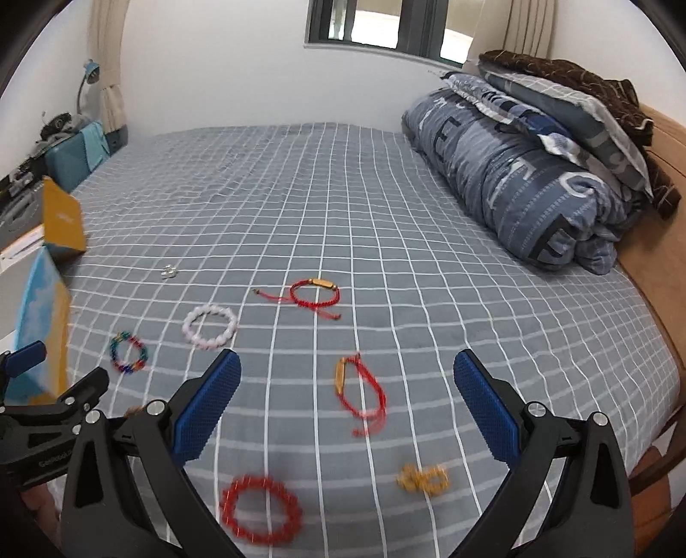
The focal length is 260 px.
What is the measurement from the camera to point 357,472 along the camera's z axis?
19.6 centimetres

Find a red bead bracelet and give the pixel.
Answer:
(260, 509)

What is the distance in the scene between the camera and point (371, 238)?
49.6cm

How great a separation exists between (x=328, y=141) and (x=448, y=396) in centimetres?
91.7

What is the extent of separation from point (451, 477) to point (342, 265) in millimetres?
336

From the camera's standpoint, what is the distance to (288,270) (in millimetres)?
395

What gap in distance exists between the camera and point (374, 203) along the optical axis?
2.034 ft

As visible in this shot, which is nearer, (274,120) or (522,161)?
(522,161)

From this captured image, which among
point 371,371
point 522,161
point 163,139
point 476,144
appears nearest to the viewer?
point 371,371

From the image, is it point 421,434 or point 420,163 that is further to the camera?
point 420,163

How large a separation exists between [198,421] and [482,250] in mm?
563

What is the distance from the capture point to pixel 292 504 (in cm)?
16.3

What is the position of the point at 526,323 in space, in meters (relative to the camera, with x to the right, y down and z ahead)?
(0.272, 0.067, 0.340)

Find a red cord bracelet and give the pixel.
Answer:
[360,395]

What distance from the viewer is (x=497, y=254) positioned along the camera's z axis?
509 millimetres

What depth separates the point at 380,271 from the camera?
0.42 metres

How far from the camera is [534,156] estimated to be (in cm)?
41.5

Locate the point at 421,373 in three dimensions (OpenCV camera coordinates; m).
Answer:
(0.082, 0.108, 0.283)

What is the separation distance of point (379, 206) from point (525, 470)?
0.61 metres
